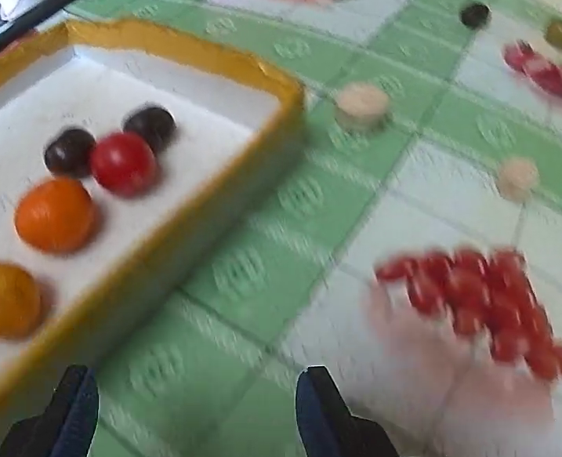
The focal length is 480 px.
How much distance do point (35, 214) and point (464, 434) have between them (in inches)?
7.47

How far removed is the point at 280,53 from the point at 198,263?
0.520 ft

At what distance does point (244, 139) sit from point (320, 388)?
16.0 centimetres

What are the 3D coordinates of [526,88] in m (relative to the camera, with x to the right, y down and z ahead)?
(0.165, -0.092, 0.280)

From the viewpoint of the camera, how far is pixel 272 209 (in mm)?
215

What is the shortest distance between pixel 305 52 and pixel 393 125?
0.081 meters

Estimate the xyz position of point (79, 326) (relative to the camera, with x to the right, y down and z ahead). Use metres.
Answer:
(-0.061, 0.030, 0.136)

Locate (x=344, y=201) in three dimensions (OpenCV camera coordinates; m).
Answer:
(0.029, -0.012, 0.218)

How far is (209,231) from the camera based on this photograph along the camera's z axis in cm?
18.8

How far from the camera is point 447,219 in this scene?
0.213m

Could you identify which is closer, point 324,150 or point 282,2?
point 324,150

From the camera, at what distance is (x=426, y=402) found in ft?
0.537

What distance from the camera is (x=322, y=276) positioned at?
195 mm

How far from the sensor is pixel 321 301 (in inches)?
7.40

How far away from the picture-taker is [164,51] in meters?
0.240

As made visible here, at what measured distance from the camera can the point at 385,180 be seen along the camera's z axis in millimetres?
227

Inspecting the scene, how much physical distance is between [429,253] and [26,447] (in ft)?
0.565

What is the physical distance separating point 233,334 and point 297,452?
5.1 cm

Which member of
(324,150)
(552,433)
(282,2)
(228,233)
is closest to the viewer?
(552,433)

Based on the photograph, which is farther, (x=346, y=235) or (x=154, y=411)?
(x=346, y=235)

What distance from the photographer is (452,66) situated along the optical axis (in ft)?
0.945

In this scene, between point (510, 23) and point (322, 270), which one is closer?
point (322, 270)

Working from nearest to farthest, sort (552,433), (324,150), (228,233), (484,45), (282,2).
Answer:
(552,433)
(228,233)
(324,150)
(484,45)
(282,2)
